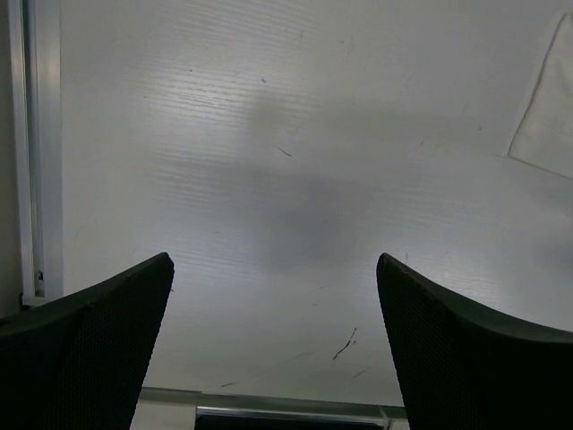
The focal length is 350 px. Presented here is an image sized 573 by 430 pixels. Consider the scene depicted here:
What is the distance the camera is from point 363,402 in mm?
366

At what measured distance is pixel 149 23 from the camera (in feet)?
0.850

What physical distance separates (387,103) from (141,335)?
9.90 inches

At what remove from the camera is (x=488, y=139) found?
29.8 cm

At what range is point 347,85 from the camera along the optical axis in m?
0.280

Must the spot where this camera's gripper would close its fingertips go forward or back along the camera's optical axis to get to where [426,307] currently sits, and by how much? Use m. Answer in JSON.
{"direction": "back", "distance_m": 0.056}

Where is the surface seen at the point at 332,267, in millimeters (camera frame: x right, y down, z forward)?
(42, 45, 321)

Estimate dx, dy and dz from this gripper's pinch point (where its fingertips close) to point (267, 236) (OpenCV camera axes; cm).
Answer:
(-1.1, -0.1, 16.0)

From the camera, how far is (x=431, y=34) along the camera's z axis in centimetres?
27.3

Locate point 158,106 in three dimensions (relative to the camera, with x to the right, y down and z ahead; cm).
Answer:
(-10.1, -8.8, 27.4)

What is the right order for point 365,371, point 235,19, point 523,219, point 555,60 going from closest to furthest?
point 235,19 < point 555,60 < point 523,219 < point 365,371

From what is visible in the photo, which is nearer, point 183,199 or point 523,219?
point 183,199

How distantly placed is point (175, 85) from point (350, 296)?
237 mm

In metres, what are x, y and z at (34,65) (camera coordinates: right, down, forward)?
(-0.192, -0.116, 0.264)

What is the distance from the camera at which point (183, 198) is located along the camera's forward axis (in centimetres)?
29.5

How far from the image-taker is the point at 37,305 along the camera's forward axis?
32.5 cm

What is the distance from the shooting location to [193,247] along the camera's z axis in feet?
1.008

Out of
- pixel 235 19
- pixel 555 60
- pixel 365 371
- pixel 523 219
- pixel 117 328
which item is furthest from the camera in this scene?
pixel 365 371

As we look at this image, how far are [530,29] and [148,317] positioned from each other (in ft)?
1.121

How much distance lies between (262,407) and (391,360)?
0.139 m

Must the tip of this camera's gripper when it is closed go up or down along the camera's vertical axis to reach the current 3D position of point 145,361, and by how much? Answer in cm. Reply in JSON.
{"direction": "down", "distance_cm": 3.3}

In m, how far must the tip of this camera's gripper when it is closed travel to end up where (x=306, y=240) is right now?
0.165

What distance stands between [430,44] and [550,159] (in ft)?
0.489

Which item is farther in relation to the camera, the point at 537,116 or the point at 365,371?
the point at 365,371

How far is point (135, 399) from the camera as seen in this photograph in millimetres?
113

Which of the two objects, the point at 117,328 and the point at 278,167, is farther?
the point at 278,167

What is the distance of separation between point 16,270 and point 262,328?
0.760ft
